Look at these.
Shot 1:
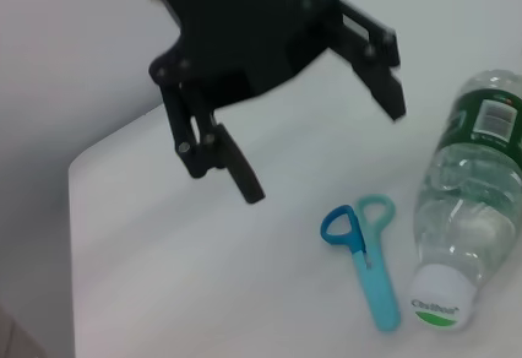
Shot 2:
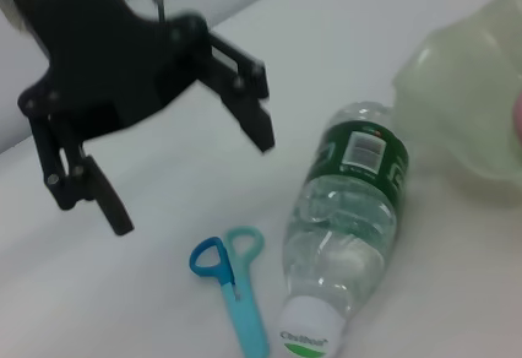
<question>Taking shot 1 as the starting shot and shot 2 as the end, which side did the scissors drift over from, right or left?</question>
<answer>right</answer>
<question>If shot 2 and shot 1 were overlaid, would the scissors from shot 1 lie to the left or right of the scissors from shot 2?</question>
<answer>right</answer>
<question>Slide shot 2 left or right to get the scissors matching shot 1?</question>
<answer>right</answer>
